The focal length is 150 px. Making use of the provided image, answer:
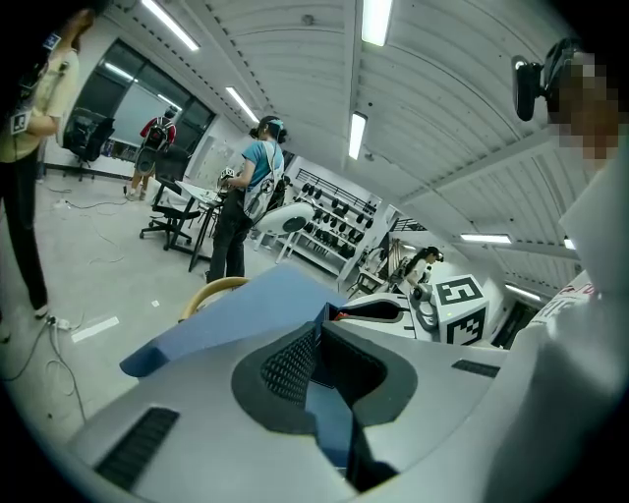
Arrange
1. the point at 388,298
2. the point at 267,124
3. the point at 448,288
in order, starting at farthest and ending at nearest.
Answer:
the point at 267,124
the point at 388,298
the point at 448,288

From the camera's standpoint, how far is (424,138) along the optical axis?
59.07 inches

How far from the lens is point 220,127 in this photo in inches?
119.84

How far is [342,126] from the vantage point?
7.399 ft

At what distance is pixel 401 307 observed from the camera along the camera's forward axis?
17.7cm

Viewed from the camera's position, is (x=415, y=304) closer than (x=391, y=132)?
Yes

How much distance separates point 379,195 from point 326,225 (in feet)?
5.703

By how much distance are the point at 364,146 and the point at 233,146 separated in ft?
12.917

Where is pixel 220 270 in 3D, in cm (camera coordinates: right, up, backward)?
(-86.0, -18.7, -121.6)

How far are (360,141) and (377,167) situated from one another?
1.262m

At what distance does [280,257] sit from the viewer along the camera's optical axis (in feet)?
8.411

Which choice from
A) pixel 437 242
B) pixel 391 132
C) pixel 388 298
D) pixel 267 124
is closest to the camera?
pixel 388 298

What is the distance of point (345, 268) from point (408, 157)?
110.82 inches

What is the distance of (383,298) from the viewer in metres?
0.201

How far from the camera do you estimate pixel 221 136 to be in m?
3.247

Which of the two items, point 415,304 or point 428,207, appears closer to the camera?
point 415,304

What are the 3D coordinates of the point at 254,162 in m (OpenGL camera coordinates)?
(-0.463, 0.668, -0.987)

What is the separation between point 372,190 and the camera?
3.768 m

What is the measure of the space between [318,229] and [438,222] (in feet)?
11.095

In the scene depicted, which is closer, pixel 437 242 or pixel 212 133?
pixel 212 133

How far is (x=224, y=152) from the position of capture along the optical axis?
11.829ft

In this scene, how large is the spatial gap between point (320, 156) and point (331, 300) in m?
4.517

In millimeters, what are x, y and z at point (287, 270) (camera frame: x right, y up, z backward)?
(-121, -90, -643)
